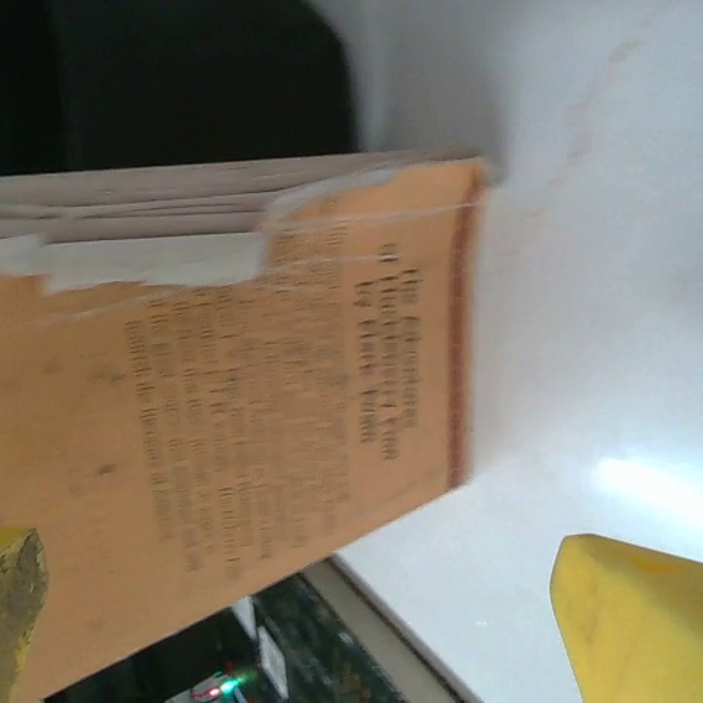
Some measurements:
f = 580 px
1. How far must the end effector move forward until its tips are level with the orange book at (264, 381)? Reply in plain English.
5.2 cm along the approach axis.
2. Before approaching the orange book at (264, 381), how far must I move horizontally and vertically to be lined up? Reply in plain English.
0.8 cm left and 0.4 cm up, then it's aligned.
